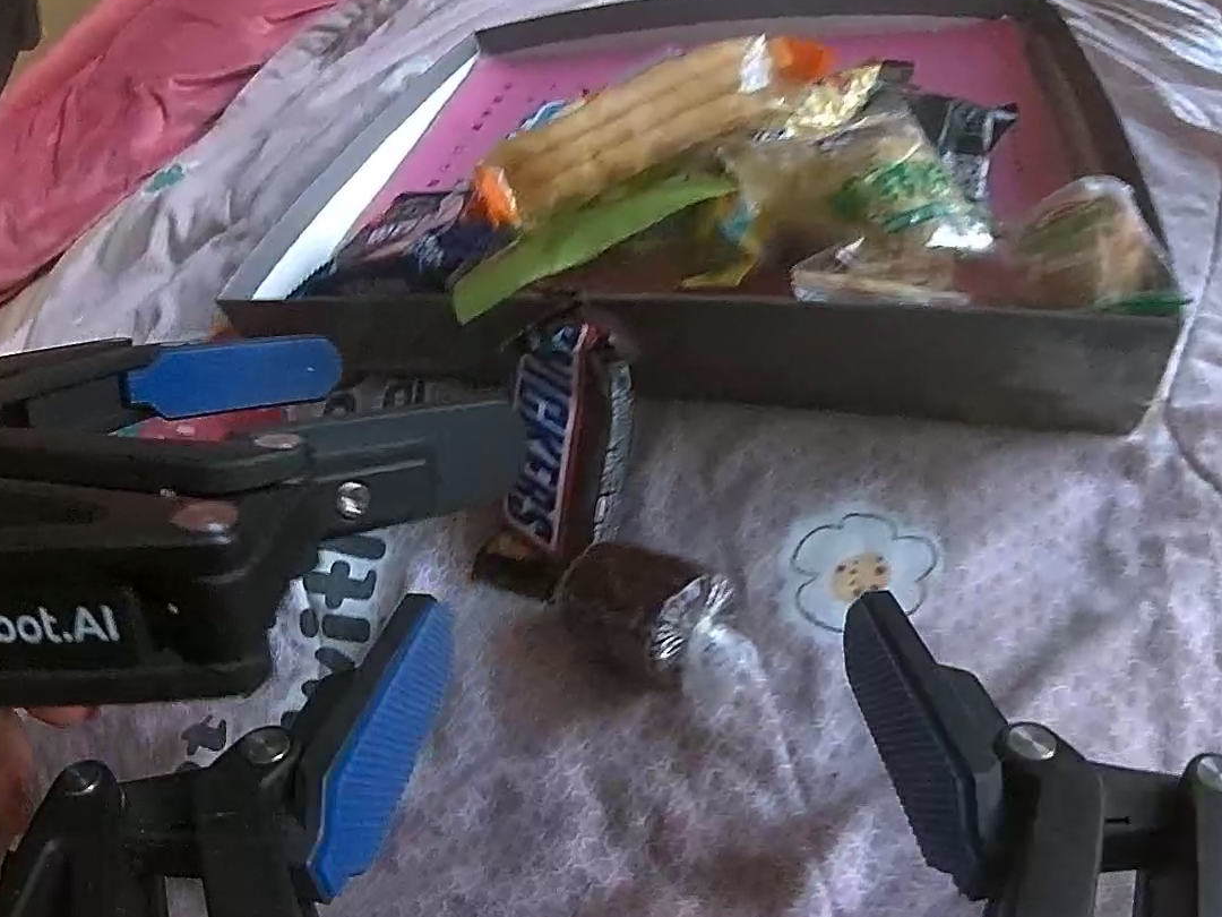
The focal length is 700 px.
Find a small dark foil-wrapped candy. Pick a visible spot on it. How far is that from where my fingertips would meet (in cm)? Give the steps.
Where the fingertips would meet: pixel (659, 613), depth ≈ 12.9 cm
Small dark foil-wrapped candy: pixel (633, 602), depth ≈ 13.2 cm
Forward = object depth - fingertip depth = 13.2 - 12.9 = 0.3 cm
Right of the fingertips ≈ -0.5 cm
Down from the fingertips ≈ -0.1 cm
Distance = √(forward² + right² + down²) = √(0.3² + (-0.5)² + (-0.1)²) = 0.6 cm
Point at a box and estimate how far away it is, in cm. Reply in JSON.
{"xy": [997, 368], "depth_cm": 14.3}
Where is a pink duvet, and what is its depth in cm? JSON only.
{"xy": [154, 61], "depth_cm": 52.2}
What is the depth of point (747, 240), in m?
0.172
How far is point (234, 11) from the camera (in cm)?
56.0
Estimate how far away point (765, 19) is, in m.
0.299
